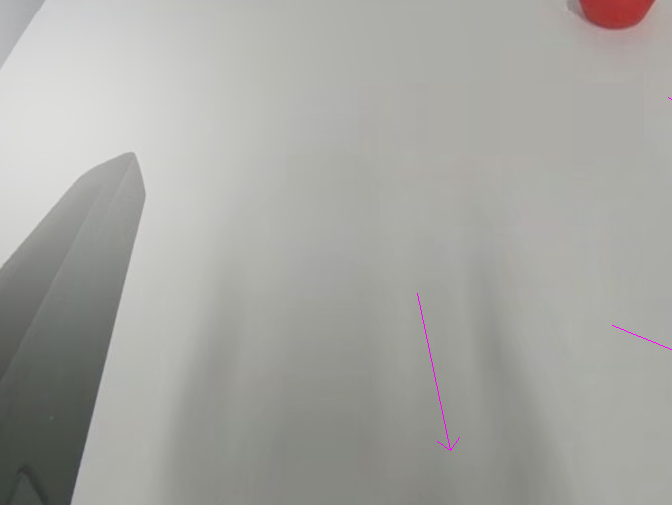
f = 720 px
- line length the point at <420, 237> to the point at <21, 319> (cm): 24.5
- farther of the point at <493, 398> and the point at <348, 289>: point at <348, 289>
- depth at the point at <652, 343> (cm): 26.8
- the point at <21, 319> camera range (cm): 8.9
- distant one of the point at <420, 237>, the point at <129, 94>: point at <129, 94>
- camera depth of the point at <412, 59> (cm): 41.6
